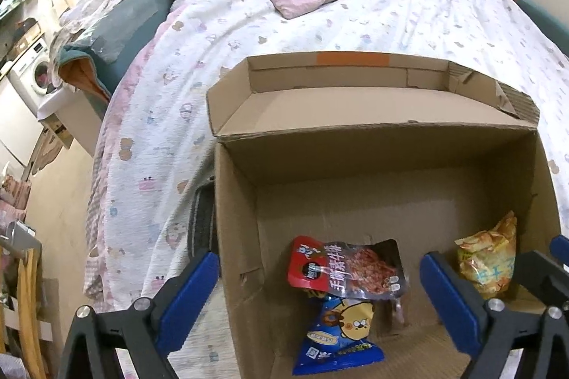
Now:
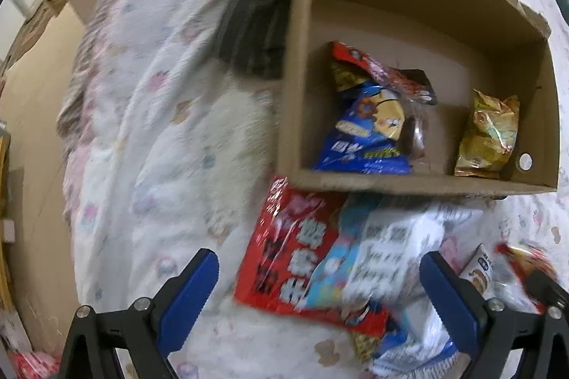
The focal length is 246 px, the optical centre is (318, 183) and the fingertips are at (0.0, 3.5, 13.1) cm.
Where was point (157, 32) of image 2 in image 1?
[146, 233]
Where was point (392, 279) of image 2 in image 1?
out of view
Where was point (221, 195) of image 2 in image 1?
out of view
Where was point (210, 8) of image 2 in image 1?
[183, 208]
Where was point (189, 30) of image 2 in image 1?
[171, 234]
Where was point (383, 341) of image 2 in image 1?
out of view
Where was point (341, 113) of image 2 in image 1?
[311, 319]
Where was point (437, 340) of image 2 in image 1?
out of view
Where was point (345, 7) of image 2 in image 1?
[300, 191]
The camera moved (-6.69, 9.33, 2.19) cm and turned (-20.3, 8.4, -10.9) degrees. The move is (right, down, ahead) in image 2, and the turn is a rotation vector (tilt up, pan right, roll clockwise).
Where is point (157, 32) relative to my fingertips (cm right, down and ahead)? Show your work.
Same point in image 1: (146, 233)
Lens distortion: too large to triangulate
Depth by eye ≈ 17.2 cm
Right of the camera ≈ -16.2 cm
Down from the camera ≈ -15.2 cm
Offset = (right, down, depth) − fingertips = (-16.2, -15.2, 17.2) − (0.0, 3.5, 13.1) = (-16.2, -18.7, 4.1) cm
If I closed now, would that point be between the fingertips? no
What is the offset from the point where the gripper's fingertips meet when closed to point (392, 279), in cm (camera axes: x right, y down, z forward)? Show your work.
Same point in image 1: out of view, so can't triangulate
Depth by eye ≈ 13.0 cm
Right of the camera ≈ 4.3 cm
Down from the camera ≈ 5.6 cm
Offset = (right, down, depth) − fingertips = (4.3, 5.6, 13.0) − (0.0, 3.5, 13.1) = (4.3, 2.1, -0.1) cm
If I closed now, would that point be between the fingertips? no
